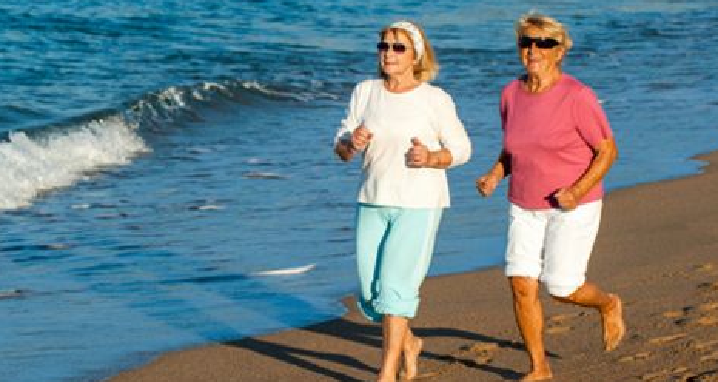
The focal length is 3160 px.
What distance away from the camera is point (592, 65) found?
1670 inches

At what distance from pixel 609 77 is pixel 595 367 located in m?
26.8

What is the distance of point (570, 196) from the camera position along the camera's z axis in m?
12.3

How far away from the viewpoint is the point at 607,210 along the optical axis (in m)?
21.6

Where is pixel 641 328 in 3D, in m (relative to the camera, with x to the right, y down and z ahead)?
(1.28, 0.62, 14.29)

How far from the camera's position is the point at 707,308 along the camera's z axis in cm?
1474

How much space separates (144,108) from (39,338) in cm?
1960

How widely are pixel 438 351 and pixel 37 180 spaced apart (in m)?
12.4

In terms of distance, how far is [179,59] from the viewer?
1733 inches

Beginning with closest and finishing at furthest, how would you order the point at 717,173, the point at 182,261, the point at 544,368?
the point at 544,368
the point at 182,261
the point at 717,173

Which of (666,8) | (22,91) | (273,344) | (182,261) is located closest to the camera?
(273,344)

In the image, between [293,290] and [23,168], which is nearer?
[293,290]

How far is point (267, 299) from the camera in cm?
1733

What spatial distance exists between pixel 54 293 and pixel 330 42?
3065 cm

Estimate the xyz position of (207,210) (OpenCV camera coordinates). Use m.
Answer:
(-1.10, 0.14, 22.98)

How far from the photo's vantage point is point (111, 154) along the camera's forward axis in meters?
29.9

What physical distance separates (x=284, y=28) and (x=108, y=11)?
3285 mm

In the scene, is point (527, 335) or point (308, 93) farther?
point (308, 93)

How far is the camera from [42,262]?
64.4 ft

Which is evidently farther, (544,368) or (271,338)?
(271,338)

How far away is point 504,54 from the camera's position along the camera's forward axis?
148ft

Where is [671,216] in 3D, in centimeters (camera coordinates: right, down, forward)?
(205, 17, 2080)

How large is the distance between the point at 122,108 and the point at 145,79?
212 inches
